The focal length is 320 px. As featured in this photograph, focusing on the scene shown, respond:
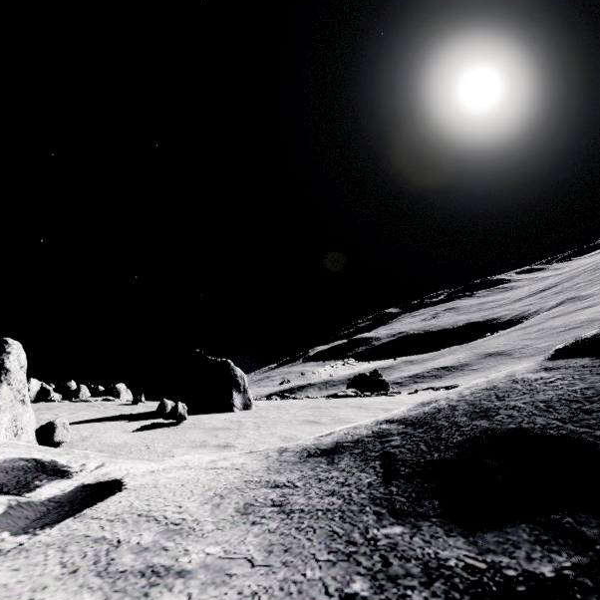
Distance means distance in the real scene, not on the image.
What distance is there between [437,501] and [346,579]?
0.82 m

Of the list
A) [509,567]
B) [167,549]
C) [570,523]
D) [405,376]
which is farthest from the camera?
[405,376]

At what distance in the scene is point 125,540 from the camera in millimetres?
1914

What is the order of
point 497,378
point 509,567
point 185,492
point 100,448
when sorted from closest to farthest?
point 509,567, point 185,492, point 497,378, point 100,448

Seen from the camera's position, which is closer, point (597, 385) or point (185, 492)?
point (185, 492)

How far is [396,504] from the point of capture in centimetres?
213

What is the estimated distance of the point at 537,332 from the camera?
67.9 m

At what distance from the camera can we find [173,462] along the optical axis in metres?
3.37

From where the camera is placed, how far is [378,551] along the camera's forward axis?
70.2 inches

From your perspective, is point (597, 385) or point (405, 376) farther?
point (405, 376)

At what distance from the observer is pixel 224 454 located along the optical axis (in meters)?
3.55

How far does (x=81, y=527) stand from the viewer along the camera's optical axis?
6.60 ft

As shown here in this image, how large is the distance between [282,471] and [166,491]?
3.23ft

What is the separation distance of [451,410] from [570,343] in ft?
6.27

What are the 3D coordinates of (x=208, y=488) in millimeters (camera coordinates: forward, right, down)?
(2589, -760, 1586)

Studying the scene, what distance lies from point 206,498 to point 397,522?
56.6 inches

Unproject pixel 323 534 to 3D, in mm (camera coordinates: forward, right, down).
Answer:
(1958, 145, 1486)

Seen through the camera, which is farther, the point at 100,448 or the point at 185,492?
the point at 100,448

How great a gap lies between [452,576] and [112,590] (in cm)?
172

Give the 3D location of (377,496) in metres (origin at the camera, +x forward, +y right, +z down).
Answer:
(2.24, 0.55, 1.42)

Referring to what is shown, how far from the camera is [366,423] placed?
3601 mm

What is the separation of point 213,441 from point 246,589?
6.06m

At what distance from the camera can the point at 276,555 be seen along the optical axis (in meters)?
1.84
